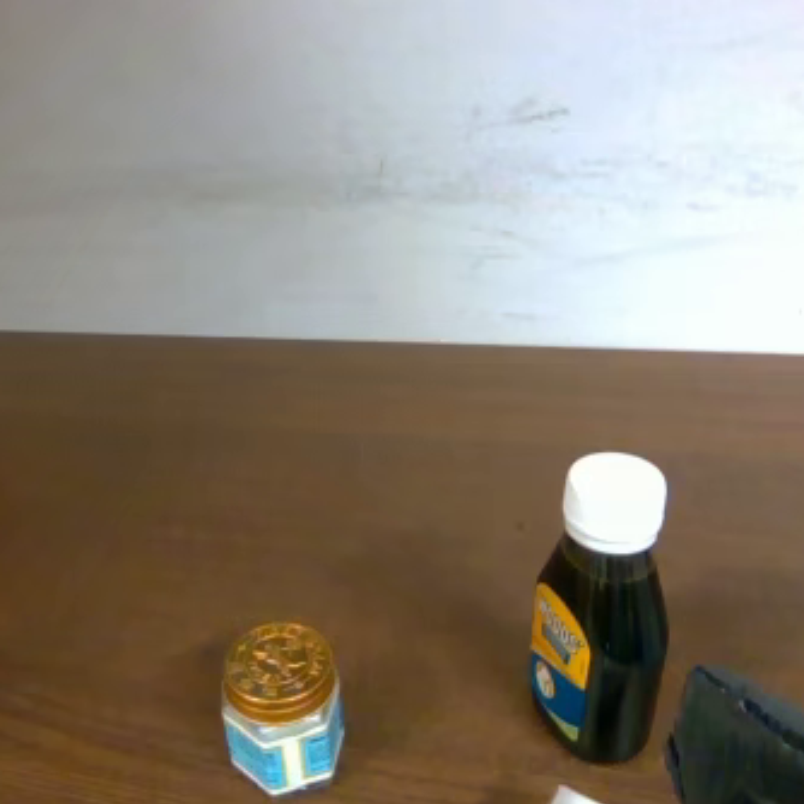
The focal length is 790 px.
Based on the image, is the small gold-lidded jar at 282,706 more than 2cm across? Yes.
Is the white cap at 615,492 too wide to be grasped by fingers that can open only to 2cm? Yes.
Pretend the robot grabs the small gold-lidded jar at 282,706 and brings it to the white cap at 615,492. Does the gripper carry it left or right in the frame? Right.
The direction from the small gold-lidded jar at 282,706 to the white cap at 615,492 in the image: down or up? Up.
